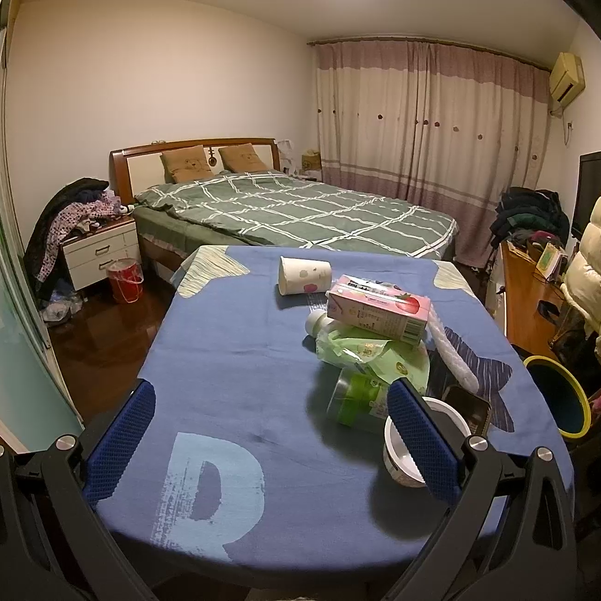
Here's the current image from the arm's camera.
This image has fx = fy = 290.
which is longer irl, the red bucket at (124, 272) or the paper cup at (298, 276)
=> red bucket
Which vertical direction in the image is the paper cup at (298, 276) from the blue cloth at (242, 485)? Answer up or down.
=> up
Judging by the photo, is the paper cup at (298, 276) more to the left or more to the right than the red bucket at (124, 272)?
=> right
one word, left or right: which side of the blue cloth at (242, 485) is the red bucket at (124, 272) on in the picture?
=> left
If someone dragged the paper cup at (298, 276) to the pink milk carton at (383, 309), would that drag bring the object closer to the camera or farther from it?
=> closer
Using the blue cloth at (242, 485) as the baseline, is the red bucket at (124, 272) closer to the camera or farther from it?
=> farther
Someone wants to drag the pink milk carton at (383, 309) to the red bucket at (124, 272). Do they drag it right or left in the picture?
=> left
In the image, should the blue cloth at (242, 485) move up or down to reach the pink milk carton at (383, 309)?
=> up
